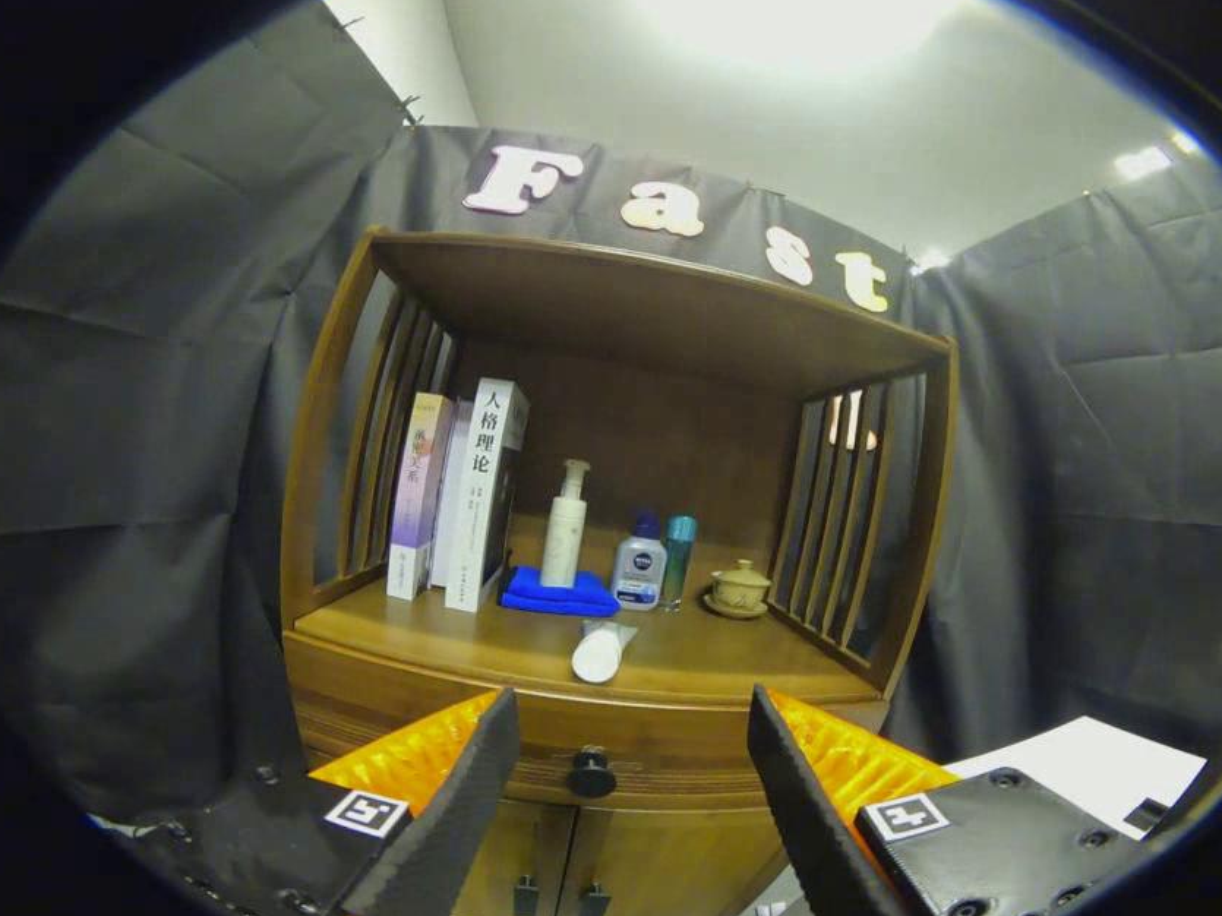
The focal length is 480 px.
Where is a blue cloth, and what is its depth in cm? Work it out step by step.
Location: (581, 600)
Edge pixels: (508, 587), (614, 597)
Apparent span = √((614 - 508)² + (597 - 587)²) = 106 px
Real span ≈ 12.3 cm
Depth = focal length · real span / apparent span = 480 · 12.3 / 106 = 55.7 cm
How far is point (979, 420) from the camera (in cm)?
112.1
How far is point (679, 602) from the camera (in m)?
0.680
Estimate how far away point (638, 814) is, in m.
0.339
